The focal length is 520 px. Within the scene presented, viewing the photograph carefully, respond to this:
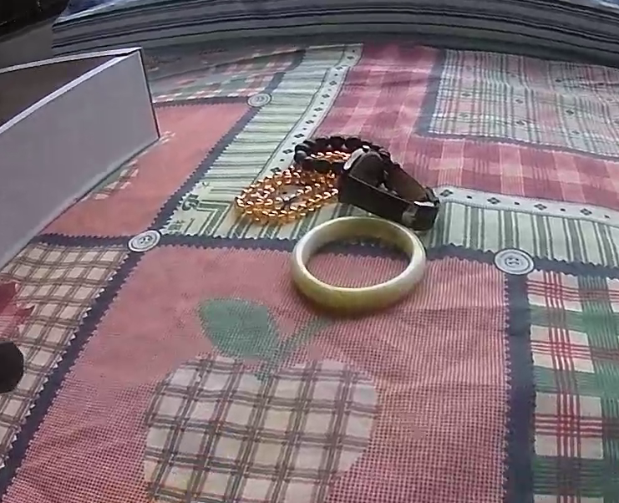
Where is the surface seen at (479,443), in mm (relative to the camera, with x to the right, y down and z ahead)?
(72, 80, 198)

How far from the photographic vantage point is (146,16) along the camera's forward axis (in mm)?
710

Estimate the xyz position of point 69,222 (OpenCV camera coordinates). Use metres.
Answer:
(-0.197, -0.033, 0.392)

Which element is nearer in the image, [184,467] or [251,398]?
[184,467]

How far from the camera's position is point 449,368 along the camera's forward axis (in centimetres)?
23.4

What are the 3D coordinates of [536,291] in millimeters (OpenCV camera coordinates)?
(129, 19, 273)

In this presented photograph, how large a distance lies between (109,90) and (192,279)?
0.23 meters

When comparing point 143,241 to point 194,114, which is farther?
point 194,114

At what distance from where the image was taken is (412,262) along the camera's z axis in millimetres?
285

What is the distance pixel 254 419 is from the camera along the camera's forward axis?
226 mm

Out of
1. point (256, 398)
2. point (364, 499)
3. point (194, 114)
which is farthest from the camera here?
point (194, 114)

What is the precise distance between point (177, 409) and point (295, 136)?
0.29 meters

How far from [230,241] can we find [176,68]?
0.45 meters

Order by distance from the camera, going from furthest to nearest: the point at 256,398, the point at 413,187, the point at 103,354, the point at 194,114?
the point at 194,114 → the point at 413,187 → the point at 103,354 → the point at 256,398

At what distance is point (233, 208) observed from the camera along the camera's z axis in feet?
1.22

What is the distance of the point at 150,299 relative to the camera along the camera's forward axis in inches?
11.98

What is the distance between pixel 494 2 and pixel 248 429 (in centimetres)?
60.3

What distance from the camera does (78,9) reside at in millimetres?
754

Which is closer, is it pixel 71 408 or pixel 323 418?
pixel 323 418

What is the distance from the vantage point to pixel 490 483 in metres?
0.18

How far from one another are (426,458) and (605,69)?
57.5cm

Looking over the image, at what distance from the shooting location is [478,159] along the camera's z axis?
394mm

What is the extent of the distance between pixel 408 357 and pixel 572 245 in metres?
0.14
